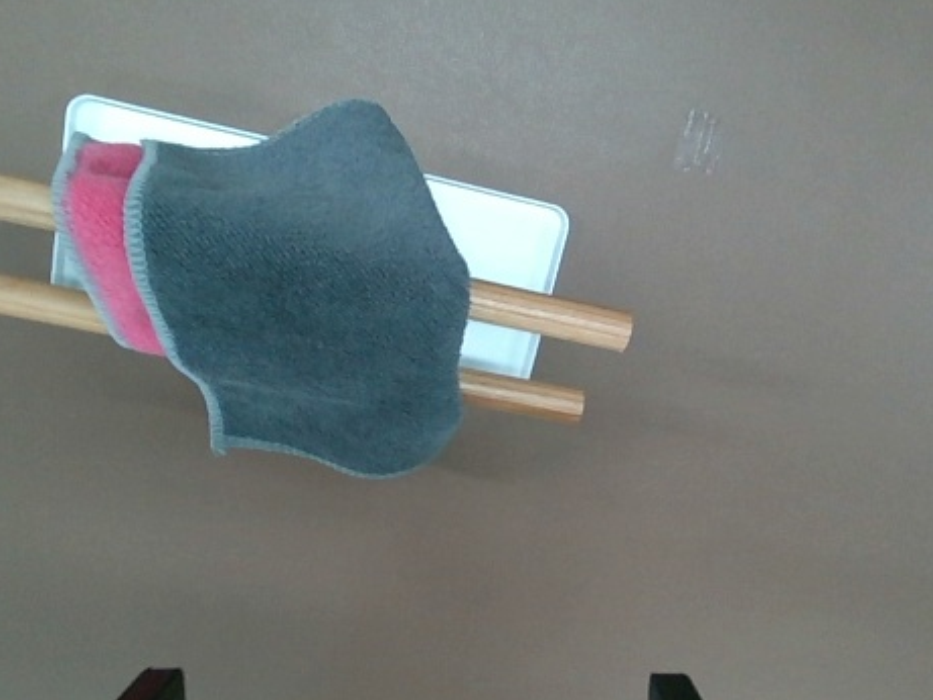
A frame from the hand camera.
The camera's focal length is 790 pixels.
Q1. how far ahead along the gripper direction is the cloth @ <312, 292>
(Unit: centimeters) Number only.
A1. 10.5

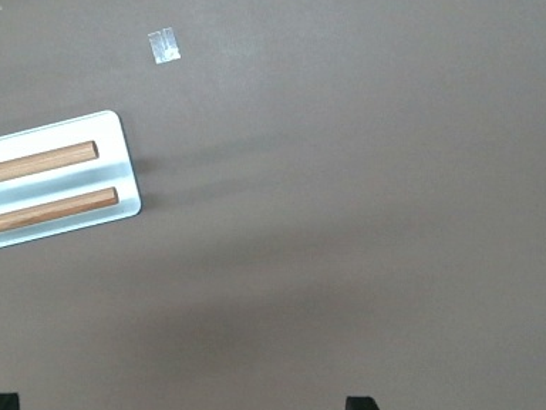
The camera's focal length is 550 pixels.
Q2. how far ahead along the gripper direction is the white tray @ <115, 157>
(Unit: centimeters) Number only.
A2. 38.8

